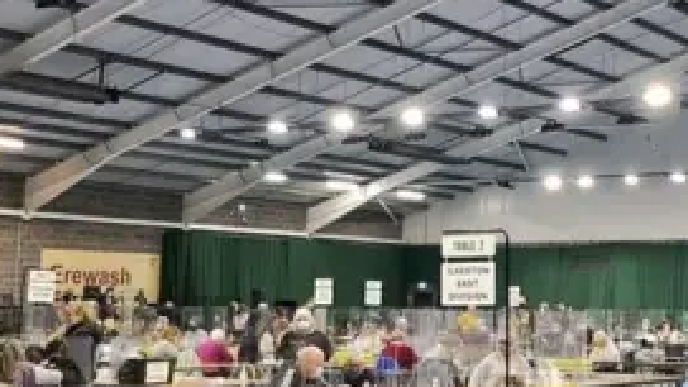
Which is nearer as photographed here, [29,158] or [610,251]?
[29,158]

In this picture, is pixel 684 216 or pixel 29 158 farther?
pixel 684 216

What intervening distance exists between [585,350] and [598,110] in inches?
304

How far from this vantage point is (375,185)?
2706 cm

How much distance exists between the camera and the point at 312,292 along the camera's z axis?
93.2 ft

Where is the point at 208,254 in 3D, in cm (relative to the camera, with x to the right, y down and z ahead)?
(-305, 142, 2613)

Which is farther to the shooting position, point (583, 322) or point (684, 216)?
point (684, 216)

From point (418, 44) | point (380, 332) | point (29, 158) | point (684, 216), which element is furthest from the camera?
point (684, 216)

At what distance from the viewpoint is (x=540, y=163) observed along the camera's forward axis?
92.4 feet

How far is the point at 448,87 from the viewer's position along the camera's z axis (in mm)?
20357

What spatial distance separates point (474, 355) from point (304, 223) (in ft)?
55.1

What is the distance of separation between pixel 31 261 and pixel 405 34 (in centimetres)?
939

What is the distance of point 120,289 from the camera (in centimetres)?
2420

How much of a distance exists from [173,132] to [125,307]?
337 centimetres

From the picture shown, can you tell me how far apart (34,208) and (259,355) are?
368 inches

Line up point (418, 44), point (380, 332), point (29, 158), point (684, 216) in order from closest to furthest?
point (380, 332), point (418, 44), point (29, 158), point (684, 216)

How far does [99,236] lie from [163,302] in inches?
80.2

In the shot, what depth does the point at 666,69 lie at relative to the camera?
69.2 feet

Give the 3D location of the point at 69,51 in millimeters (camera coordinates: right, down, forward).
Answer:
(-3957, -2050, 17179)

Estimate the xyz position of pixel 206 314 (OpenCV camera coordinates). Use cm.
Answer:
(-283, 255, 2359)

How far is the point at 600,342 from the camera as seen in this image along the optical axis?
15959mm

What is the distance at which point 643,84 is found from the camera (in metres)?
21.3

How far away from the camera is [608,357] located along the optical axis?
1535cm
